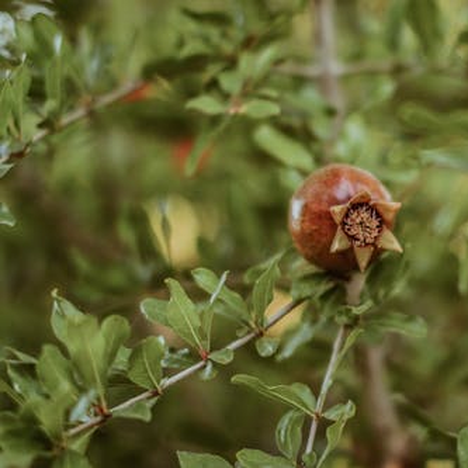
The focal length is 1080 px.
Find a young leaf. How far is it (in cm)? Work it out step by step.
Pixel: (281, 392)
Endpoints: (232, 377), (314, 404)
Apparent size = √((314 - 232)² + (404 - 377)²) = 86 px
Actual size ≈ 3.7 cm
Depth = focal length × actual size / apparent size = 1080 × 3.7 / 86 = 46.5 cm
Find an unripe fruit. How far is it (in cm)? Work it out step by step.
Pixel: (342, 218)
Endpoints: (291, 201), (397, 239)
Apparent size = √((397 - 291)² + (239 - 201)²) = 113 px
Actual size ≈ 5.1 cm
Depth = focal length × actual size / apparent size = 1080 × 5.1 / 113 = 48.7 cm
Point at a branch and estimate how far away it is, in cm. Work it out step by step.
Pixel: (183, 373)
Endpoints: (68, 437), (301, 302)
Apparent size = √((301 - 68)² + (437 - 302)²) = 269 px
Actual size ≈ 11.1 cm
Depth = focal length × actual size / apparent size = 1080 × 11.1 / 269 = 44.6 cm
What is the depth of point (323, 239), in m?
0.491
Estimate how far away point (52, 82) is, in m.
0.516
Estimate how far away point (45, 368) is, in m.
0.430
